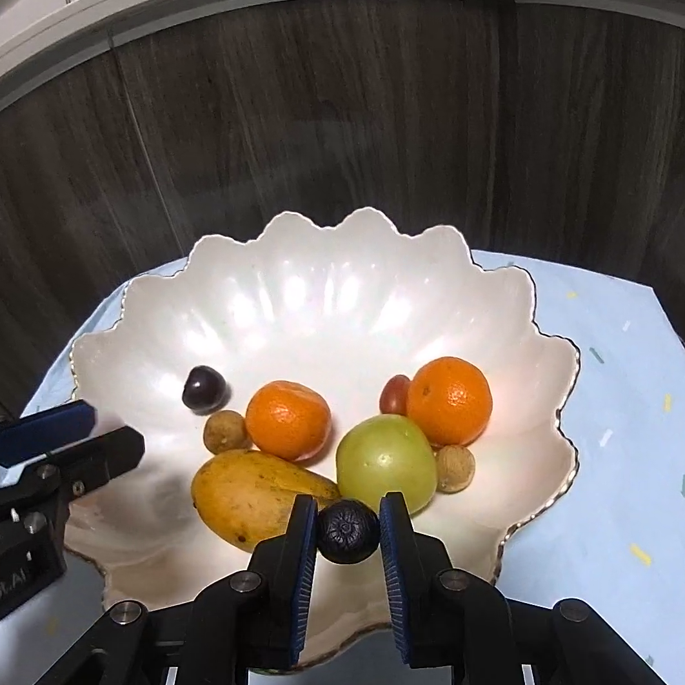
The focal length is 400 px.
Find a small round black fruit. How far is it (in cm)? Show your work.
Location: (346, 526)
Endpoints: (348, 499), (348, 564)
Size in pixels = 564 - 499 = 65 px
Physical size ≈ 2.0 cm
Distance from the camera = focal length · physical size / size in pixels = 400 · 2.0 / 65 = 12.3 cm
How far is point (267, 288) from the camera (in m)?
0.28
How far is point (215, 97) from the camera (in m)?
0.31
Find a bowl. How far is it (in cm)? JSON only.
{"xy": [346, 307], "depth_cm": 27.8}
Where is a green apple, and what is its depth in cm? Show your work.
Location: (386, 456)
Endpoints: (336, 464), (435, 464)
Size in pixels = 435 - 336 = 99 px
Physical size ≈ 4.3 cm
Distance from the camera = focal length · physical size / size in pixels = 400 · 4.3 / 99 = 17.4 cm
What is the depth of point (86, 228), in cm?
35.9
